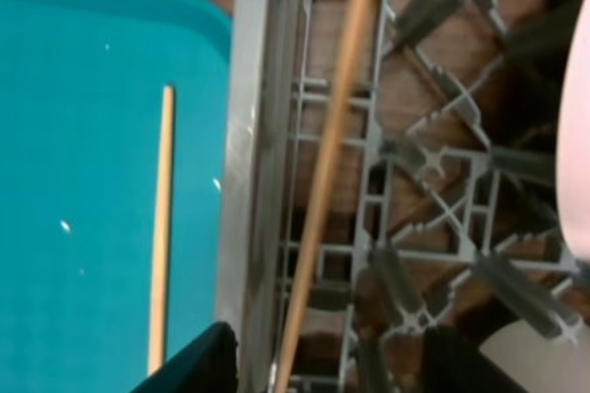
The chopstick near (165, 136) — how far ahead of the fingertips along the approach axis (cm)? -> 13.7 centimetres
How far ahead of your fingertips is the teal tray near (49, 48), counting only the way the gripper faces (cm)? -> 15.0 centimetres
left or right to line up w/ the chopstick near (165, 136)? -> left
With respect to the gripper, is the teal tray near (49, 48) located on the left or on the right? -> left
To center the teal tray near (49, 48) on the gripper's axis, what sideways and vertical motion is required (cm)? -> 14.0 centimetres to the left, 4.6 centimetres up
